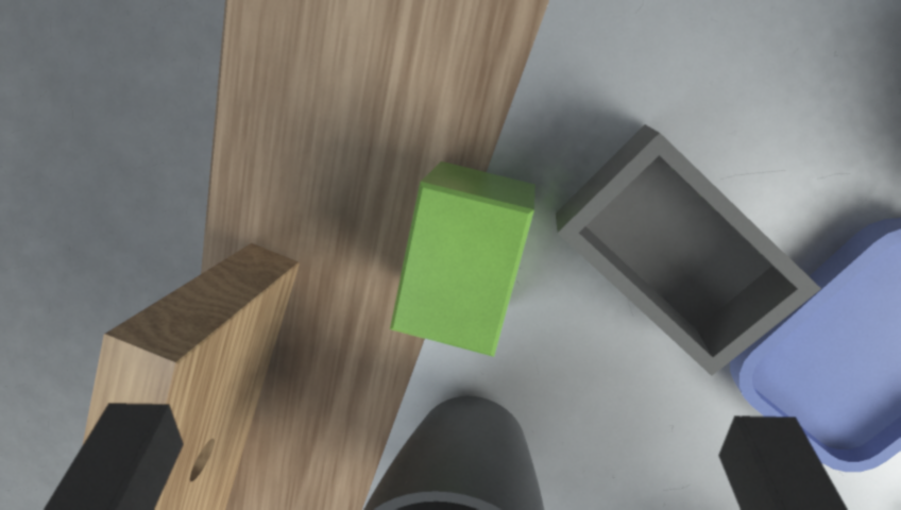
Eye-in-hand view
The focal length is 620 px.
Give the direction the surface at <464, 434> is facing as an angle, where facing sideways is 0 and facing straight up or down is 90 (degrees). 8
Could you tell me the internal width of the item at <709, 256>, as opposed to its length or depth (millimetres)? 35
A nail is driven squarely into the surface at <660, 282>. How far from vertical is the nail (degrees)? 0
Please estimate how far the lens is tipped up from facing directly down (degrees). 19
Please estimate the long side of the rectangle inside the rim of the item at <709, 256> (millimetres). 63
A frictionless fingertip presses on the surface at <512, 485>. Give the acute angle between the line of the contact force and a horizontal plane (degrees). 5
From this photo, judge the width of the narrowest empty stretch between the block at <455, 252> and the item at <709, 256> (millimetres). 10
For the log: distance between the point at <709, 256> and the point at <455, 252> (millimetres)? 96
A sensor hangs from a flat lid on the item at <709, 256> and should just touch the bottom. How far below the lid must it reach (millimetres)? 24
